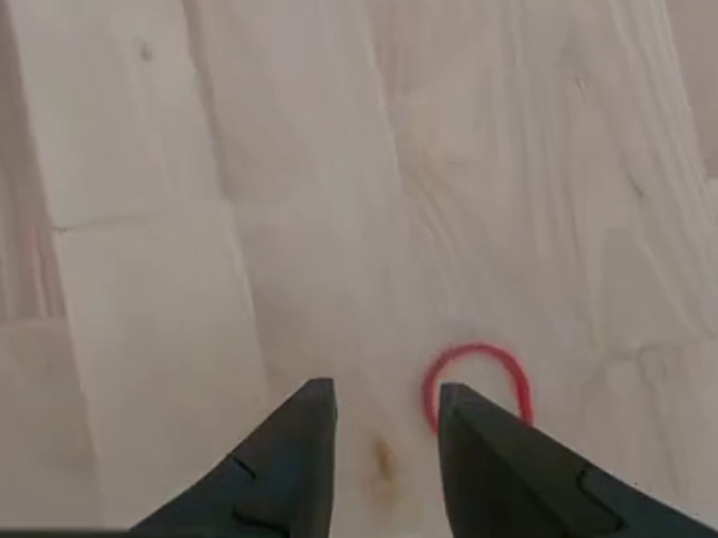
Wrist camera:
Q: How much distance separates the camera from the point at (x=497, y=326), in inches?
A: 6.8 inches
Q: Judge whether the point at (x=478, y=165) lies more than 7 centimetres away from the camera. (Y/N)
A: Y
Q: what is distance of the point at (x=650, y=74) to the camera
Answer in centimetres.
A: 19.1 centimetres
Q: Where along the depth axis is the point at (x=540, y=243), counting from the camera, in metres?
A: 0.178 metres
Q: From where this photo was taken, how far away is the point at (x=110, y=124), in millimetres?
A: 160 millimetres
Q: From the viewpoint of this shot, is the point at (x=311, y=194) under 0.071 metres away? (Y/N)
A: N
